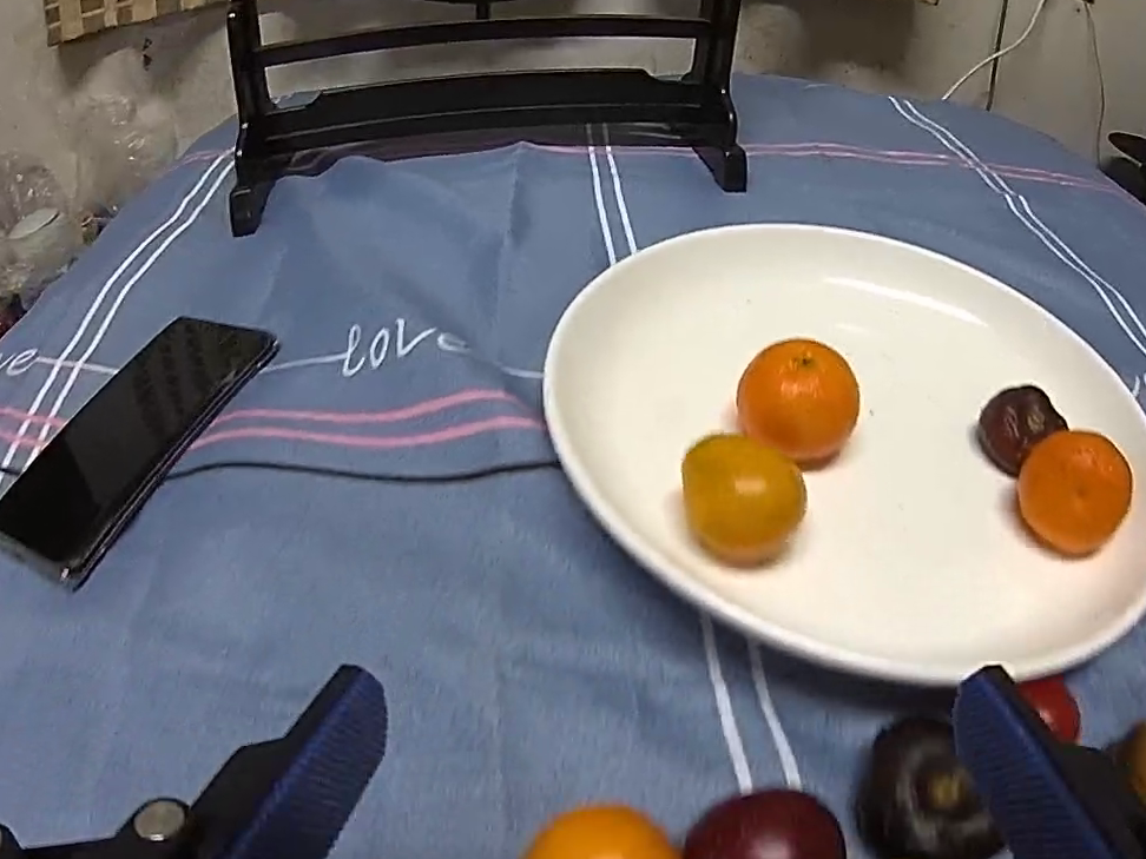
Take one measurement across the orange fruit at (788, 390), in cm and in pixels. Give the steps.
True span ≈ 4.4 cm
Opposite edges: (747, 368), (854, 427)
Apparent span = √((854 - 747)² + (427 - 368)²) = 122 px
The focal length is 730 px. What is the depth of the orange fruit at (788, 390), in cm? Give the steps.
Depth = focal length × true span / apparent span = 730 × 4.4 / 122 = 26.3 cm
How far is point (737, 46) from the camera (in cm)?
103.8
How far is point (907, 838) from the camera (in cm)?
15.9
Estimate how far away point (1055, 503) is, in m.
0.236
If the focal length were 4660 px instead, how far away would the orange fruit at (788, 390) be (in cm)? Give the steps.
Depth = focal length × true span / apparent span = 4660 × 4.4 / 122 = 168.1 cm
